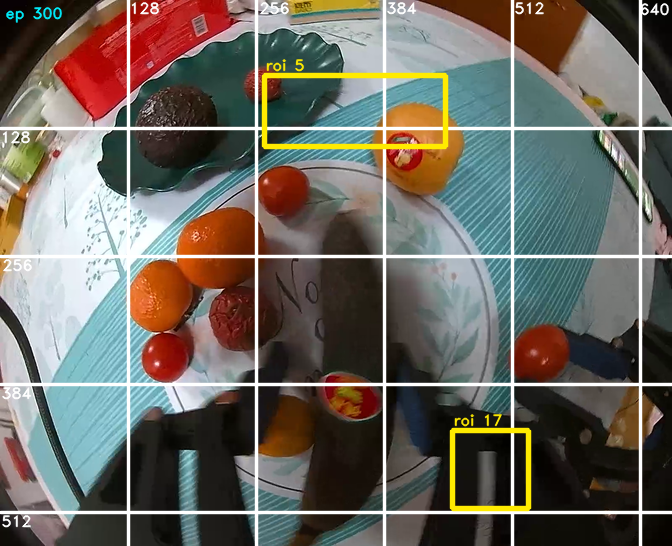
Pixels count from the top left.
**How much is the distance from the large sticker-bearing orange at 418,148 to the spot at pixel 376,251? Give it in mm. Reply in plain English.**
The 3D distance between the large sticker-bearing orange at 418,148 and the spot at pixel 376,251 comes to 60 millimeters.

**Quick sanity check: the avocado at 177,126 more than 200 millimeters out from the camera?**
no

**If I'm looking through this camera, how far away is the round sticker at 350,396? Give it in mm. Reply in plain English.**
The round sticker at 350,396 sits 94 millimeters from the camera.

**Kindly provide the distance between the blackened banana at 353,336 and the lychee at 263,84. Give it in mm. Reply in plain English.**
The distance from the blackened banana at 353,336 to the lychee at 263,84 is 185 millimeters.

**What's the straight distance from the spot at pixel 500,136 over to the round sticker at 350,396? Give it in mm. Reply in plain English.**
The estimated distance from the round sticker at 350,396 to the spot at pixel 500,136 is 232 millimeters.

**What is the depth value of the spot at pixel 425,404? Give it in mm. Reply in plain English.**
The spot at pixel 425,404 has a depth from the camera of 77 millimeters.

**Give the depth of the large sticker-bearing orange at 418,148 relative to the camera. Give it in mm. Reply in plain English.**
Looking through the camera, the large sticker-bearing orange at 418,148 is about 109 millimeters away.

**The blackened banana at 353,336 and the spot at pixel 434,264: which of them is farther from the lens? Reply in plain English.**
Of the blackened banana at 353,336 and the spot at pixel 434,264, the more remote from the camera is the spot at pixel 434,264.

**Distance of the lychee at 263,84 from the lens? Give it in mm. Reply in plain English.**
From the lens, the lychee at 263,84 is about 144 millimeters away.

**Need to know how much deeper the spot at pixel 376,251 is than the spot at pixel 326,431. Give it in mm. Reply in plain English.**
Compared with the spot at pixel 326,431, the spot at pixel 376,251 is farther from the lens by 43 millimeters.

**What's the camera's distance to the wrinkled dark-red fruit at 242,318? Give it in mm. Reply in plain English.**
Along the camera's viewing axis, the wrinkled dark-red fruit at 242,318 is 108 millimeters out.

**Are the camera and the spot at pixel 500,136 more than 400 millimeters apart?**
no

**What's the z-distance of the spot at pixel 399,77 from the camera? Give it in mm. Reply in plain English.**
The camera depth at the spot at pixel 399,77 is 181 millimeters.

